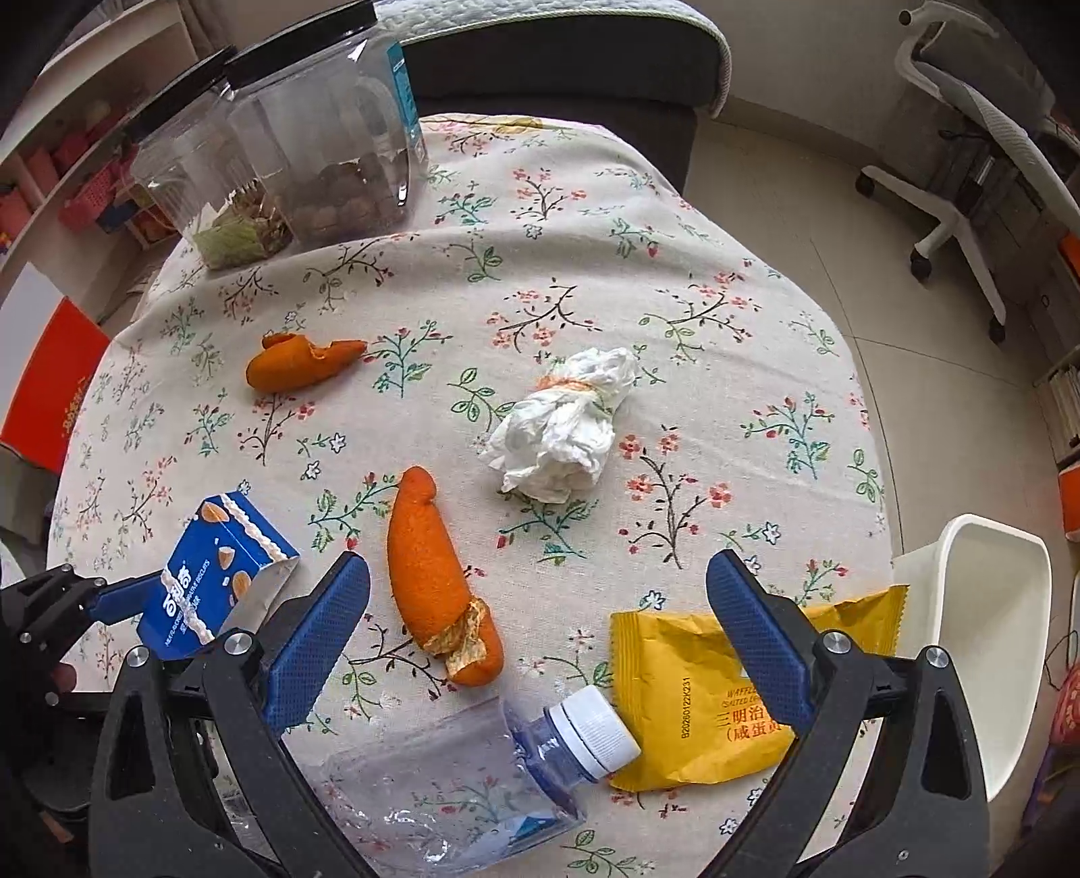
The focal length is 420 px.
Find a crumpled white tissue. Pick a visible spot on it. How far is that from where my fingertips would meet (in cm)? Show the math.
Where the fingertips would meet: pixel (544, 556), depth: about 12.9 cm
Crumpled white tissue: pixel (559, 432), depth: about 14.1 cm
Forward = object depth - fingertip depth = 14.1 - 12.9 = 1.2 cm
Right of the fingertips: about 0.5 cm
Down from the fingertips: about -3.9 cm
Straight-line distance = sqrt(forward^2 + right^2 + down^2) = sqrt(1.2^2 + 0.5^2 + (-3.9)^2) = 4.1 cm
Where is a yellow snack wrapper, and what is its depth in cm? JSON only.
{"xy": [702, 683], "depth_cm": 12.7}
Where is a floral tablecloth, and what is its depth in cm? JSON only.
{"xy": [675, 284], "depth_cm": 21.3}
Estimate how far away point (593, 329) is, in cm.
19.6
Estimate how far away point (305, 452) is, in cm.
17.7
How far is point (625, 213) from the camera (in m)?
0.22
